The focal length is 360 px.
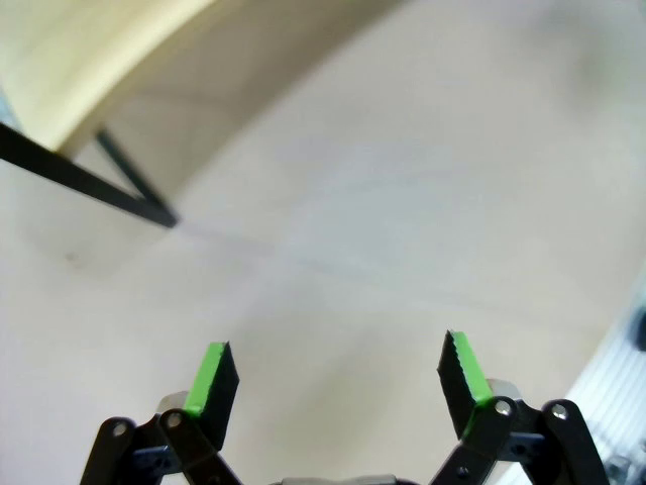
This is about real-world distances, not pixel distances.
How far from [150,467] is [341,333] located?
209 millimetres

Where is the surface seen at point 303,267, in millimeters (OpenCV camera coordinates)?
(-21, 5, 283)

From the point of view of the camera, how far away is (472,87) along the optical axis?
30.9cm

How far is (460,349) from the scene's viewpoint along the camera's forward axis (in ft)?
0.400

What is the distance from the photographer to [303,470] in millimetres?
269

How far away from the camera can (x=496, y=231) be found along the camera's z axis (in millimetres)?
300

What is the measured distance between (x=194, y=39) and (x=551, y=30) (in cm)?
41.6

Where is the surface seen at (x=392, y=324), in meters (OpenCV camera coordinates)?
(0.050, 0.051, 0.286)

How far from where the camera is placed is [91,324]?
263 millimetres

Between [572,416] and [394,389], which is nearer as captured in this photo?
[572,416]

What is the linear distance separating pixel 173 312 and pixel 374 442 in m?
0.196

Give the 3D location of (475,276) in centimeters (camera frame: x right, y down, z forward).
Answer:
(12.5, 1.3, 29.6)

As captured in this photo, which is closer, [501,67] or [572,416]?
[572,416]

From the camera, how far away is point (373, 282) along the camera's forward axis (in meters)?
0.287

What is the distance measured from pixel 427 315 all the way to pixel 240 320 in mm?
150

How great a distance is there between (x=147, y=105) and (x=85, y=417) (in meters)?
0.289

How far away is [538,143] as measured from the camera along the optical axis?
0.312 meters

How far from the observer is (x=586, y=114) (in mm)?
324

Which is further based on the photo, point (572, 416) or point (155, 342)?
point (155, 342)

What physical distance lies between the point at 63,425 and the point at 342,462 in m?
0.261

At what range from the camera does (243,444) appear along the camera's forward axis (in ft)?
0.868
